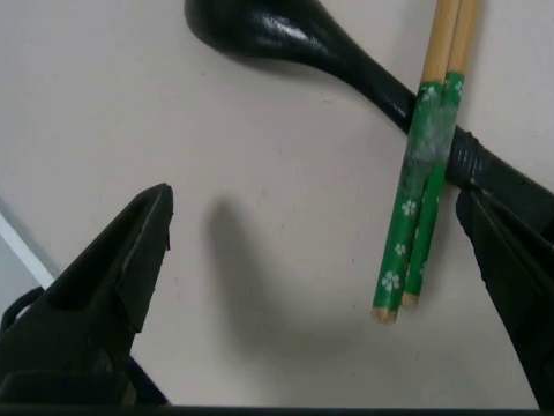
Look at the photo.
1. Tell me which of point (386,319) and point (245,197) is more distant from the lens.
point (245,197)
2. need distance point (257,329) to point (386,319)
roughly 0.051 m
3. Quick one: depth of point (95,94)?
roughly 0.167 m
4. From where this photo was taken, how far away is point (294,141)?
roughly 0.153 m
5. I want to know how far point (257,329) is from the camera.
roughly 0.144 m
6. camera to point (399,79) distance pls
roughly 0.151 m
